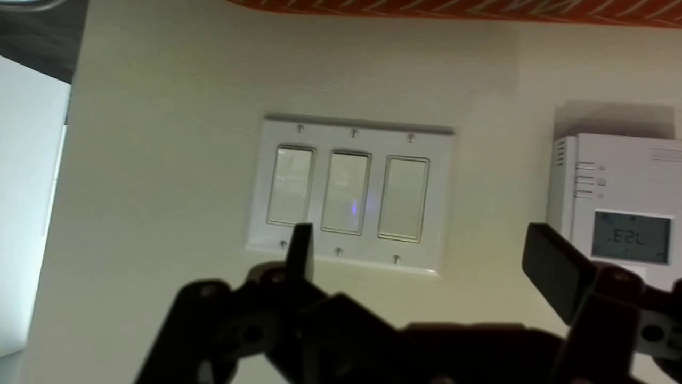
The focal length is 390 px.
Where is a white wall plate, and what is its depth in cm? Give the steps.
Pixel: (358, 176)
Edges: (255, 178), (446, 201)
Size in the image = √((446 − 255)² + (201 − 178)²) = 192 px
Actual size ≈ 15.9 cm
Depth = focal length × actual size ÷ size in the image = 390 × 15.9 ÷ 192 = 32.3 cm
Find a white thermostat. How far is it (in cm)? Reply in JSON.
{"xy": [614, 207], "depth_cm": 28.0}
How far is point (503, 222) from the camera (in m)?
0.310
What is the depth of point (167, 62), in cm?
35.5
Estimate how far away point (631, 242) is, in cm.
27.7
